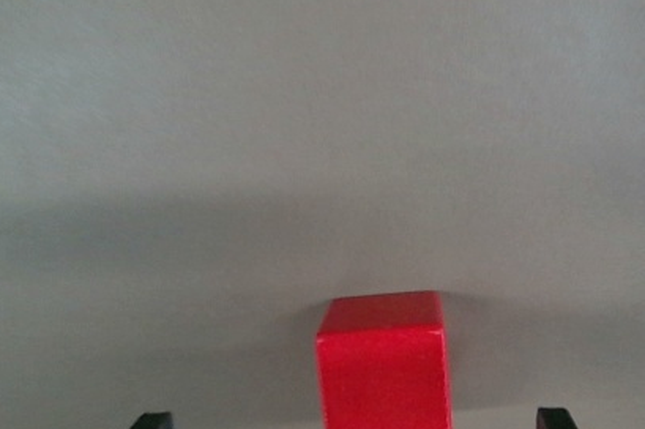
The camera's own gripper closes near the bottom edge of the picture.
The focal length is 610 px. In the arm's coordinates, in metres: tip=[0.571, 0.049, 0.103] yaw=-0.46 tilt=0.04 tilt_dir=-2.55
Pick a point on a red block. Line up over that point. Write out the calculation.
Red block: at (384, 373)
Going straight down, the gripper lands at: (373, 336)
Offset right in the image ≈ 0.004 m
Offset up in the image ≈ -0.014 m
Image right, in the arm's axes = (cos(yaw), sin(yaw)) = (cos(-0.46), sin(-0.46)) = (0.896, -0.444)
Image up, in the arm's axes = (-sin(yaw), cos(yaw)) = (0.444, 0.896)
Move = offset right · image right + offset up · image up = 0.004 · (0.896, -0.444) + (-0.014) · (0.444, 0.896) = (-0.003, -0.014) m
Goal = tip + move = (0.571, 0.049) + (-0.003, -0.014) = (0.568, 0.035) m
Length of the move = √((-0.003)² + (-0.014)²) = 0.014 m
Lined up before moving (within 0.02 m)? 0.014 < 0.02, so yes
